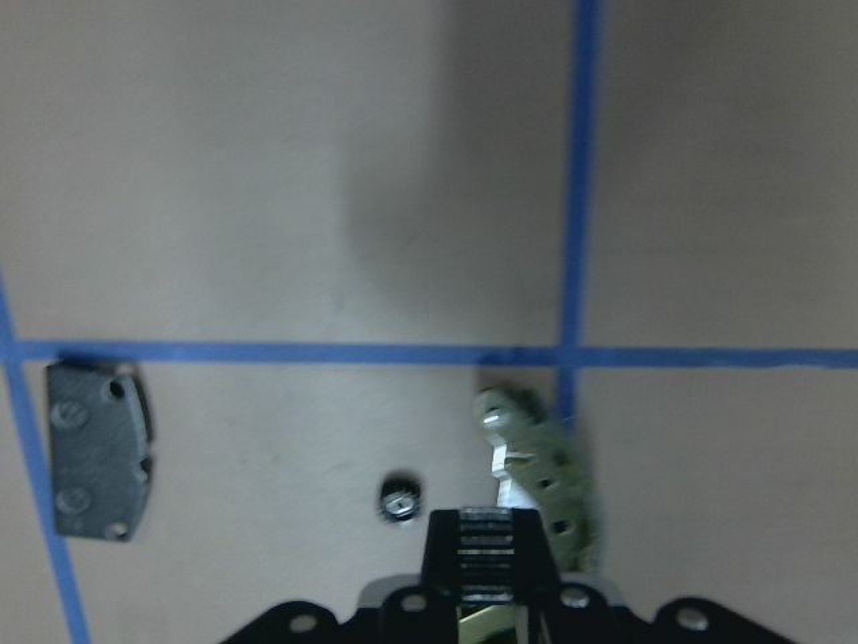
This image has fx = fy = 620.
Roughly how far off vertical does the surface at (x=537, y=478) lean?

approx. 72 degrees

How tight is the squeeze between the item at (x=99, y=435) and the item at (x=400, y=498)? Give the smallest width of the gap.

approx. 9.8cm

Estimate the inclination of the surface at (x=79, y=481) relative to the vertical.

approx. 84 degrees

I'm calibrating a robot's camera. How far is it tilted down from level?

approx. 68 degrees

